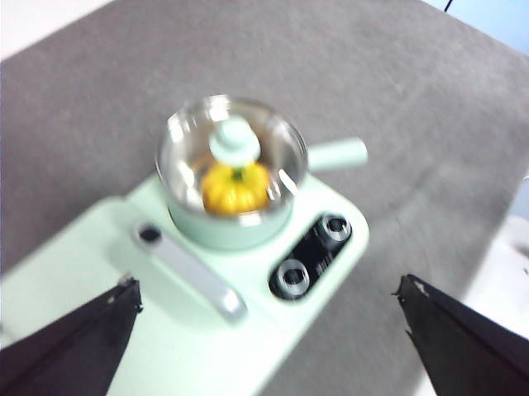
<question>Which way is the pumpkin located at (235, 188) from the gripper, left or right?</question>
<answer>left</answer>
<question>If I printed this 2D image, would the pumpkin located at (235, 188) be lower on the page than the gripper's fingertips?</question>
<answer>no</answer>
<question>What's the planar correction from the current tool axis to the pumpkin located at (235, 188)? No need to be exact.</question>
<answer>4 cm to the left / 6 cm down</answer>
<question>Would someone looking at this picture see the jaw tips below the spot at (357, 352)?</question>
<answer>no</answer>
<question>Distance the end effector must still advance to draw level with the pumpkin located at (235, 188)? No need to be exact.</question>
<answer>about 28 cm</answer>
